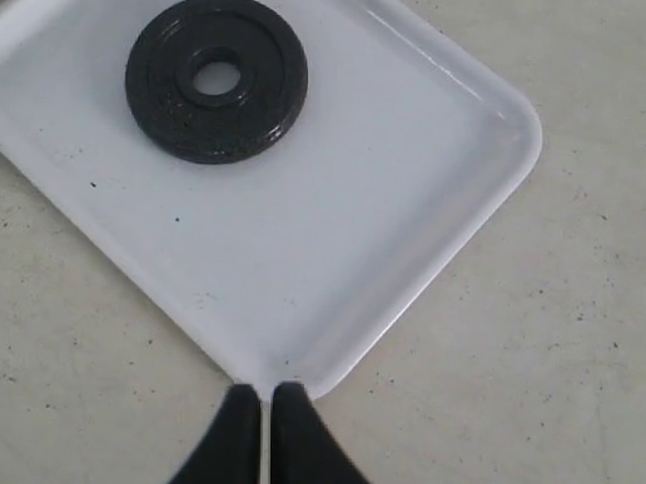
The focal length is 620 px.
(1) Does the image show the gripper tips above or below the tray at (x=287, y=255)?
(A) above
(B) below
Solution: B
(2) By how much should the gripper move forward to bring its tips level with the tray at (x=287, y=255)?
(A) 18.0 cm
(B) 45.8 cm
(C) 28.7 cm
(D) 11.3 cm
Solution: A
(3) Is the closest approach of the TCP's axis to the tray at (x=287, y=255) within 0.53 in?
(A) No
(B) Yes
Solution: A
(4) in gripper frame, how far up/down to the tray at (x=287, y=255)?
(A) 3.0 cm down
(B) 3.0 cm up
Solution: A
